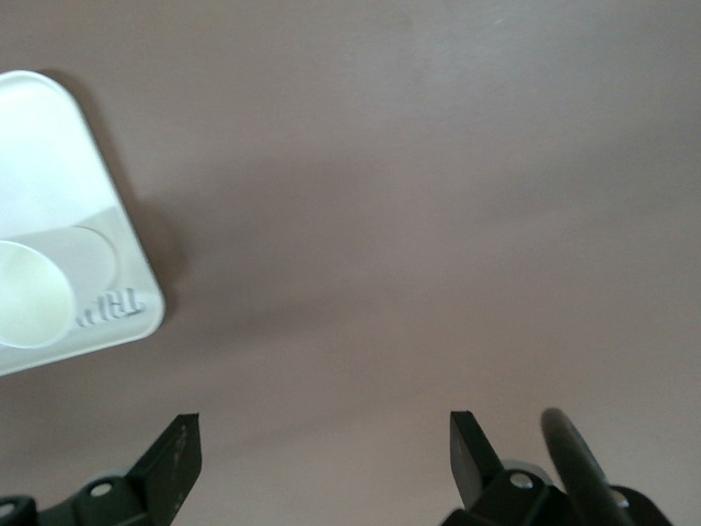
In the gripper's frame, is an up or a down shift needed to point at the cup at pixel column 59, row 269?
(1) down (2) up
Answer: (2) up
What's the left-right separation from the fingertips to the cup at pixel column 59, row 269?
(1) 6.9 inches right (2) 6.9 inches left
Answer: (2) 6.9 inches left
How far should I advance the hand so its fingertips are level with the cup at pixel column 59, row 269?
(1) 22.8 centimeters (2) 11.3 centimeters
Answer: (2) 11.3 centimeters
